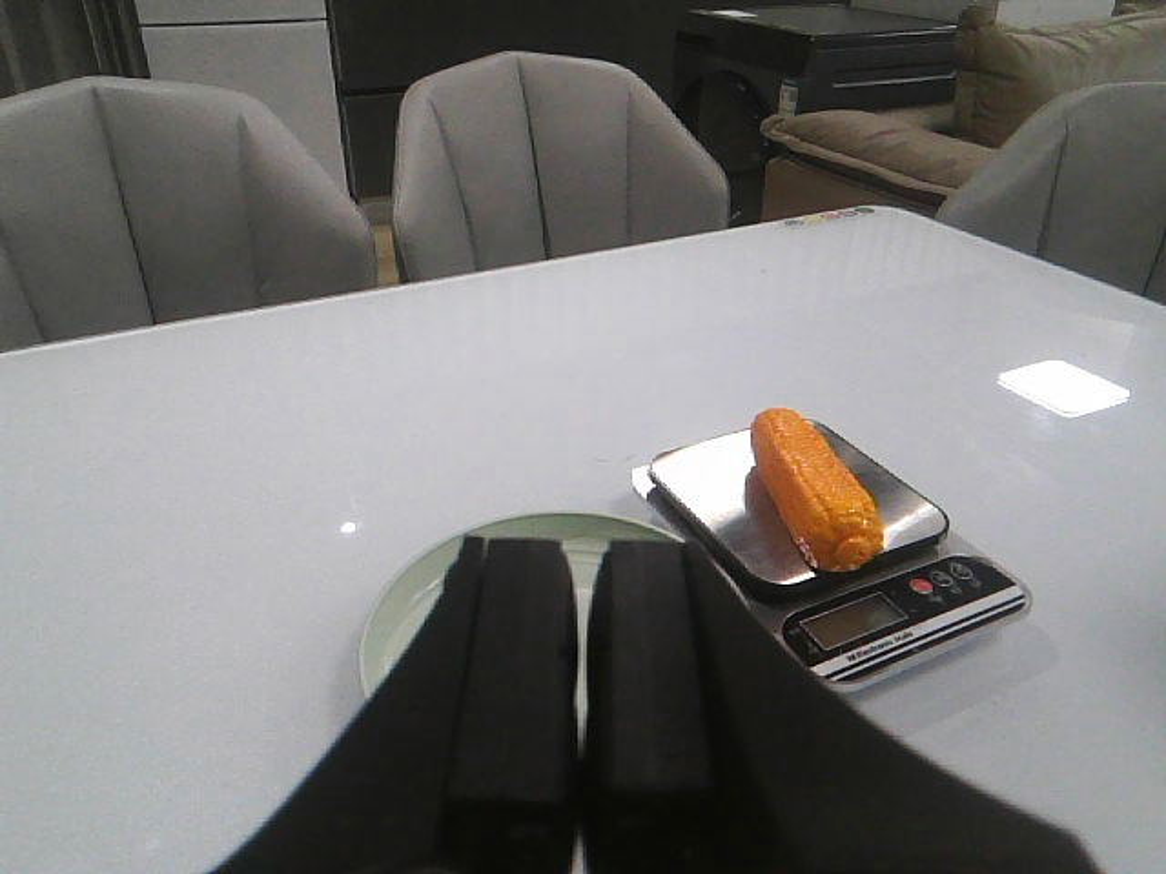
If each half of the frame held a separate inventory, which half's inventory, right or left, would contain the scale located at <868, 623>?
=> right
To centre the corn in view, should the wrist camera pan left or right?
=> right
